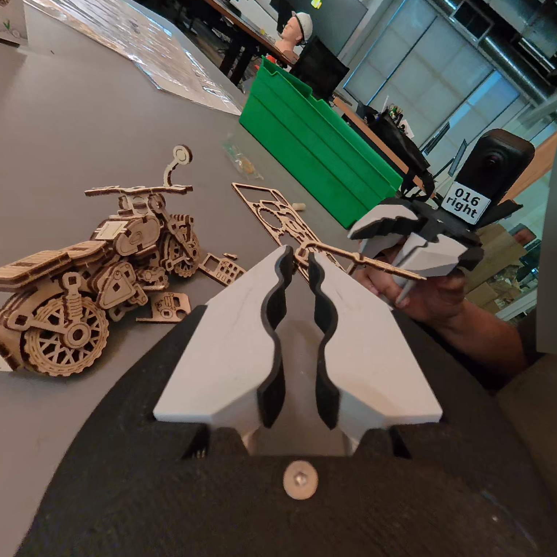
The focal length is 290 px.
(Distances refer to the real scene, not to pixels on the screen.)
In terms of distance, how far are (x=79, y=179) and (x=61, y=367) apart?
14.7 centimetres

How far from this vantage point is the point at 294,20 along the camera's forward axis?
2.753 m

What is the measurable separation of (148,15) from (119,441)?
0.800 m

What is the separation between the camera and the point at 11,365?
11.1 cm

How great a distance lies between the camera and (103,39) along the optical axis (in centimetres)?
39.4

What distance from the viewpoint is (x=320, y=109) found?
620 millimetres

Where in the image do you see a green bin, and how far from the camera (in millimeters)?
(315,157), 465 millimeters

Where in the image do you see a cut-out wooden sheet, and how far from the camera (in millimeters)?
[277, 218], 361 millimeters

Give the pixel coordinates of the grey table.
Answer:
[70, 120]

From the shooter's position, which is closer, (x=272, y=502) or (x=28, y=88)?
(x=272, y=502)

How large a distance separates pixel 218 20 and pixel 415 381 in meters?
2.755

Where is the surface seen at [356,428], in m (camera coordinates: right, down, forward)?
(0.019, 0.036, 0.069)

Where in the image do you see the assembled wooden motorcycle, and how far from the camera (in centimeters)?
(81,271), 13.7 centimeters

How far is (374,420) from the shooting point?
0.063 metres

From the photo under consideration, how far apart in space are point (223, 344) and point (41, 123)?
254 mm

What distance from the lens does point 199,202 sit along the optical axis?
286mm

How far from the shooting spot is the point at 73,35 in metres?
0.360

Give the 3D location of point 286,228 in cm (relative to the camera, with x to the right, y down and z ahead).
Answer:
(1.3, -6.0, 35.3)

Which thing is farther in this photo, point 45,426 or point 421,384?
point 45,426

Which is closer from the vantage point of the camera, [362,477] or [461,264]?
[362,477]

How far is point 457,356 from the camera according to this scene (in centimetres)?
36.0
